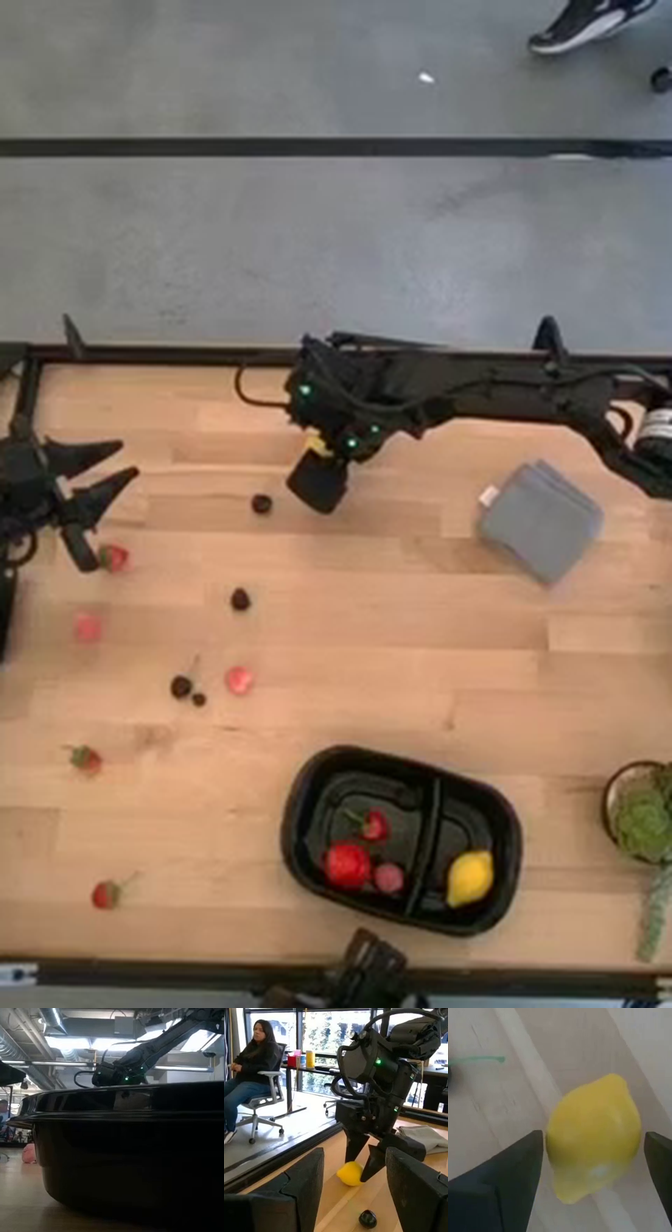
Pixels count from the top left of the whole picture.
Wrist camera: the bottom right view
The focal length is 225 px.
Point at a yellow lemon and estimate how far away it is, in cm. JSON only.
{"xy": [593, 1137], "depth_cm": 9.5}
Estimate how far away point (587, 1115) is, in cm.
9.6
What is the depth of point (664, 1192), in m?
0.090
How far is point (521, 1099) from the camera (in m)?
0.127
